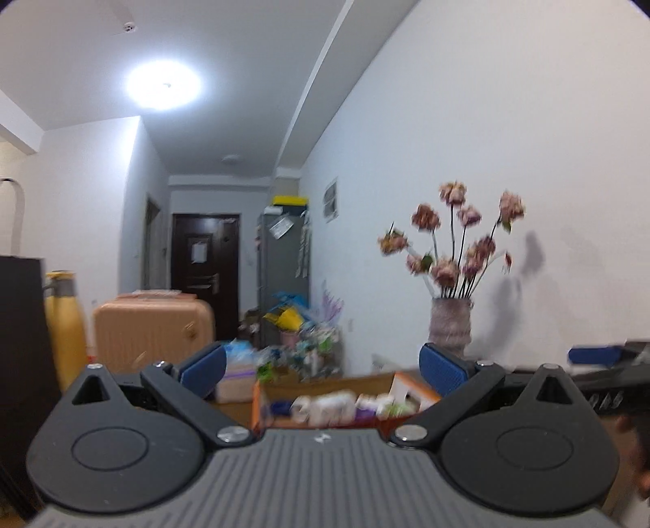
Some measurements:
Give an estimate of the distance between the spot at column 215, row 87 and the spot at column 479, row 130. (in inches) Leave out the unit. 88.9
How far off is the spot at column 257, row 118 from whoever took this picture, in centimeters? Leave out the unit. 281.7
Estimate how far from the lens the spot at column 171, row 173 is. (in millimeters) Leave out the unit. 4143
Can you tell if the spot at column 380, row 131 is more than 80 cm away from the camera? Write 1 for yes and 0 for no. 1
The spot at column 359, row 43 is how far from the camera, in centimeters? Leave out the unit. 156.7
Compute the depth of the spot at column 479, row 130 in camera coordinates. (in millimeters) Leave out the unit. 927
